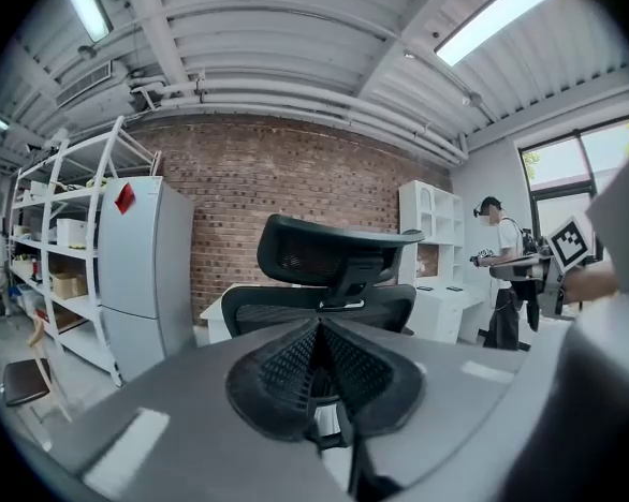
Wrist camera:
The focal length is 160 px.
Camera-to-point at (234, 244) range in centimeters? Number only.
140
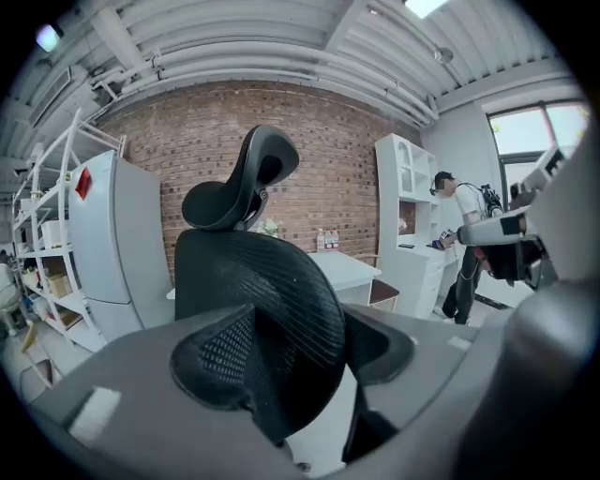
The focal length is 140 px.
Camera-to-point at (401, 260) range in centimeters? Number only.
119
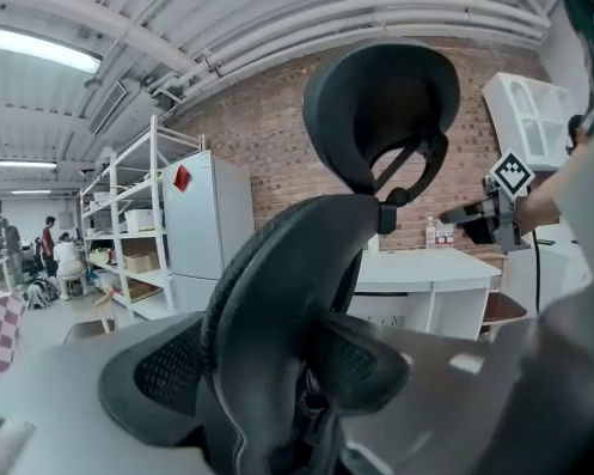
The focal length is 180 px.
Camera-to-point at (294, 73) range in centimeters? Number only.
132
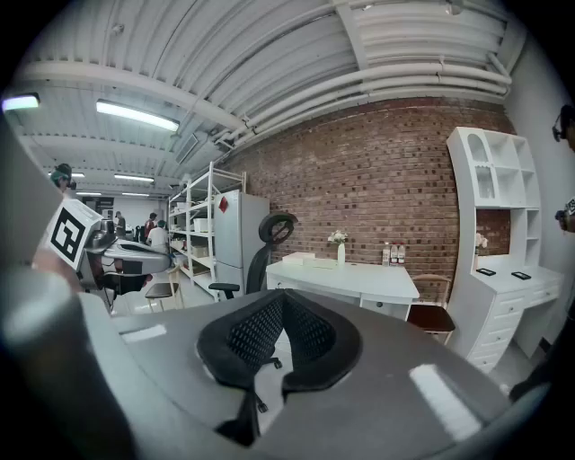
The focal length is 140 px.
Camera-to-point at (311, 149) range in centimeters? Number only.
158
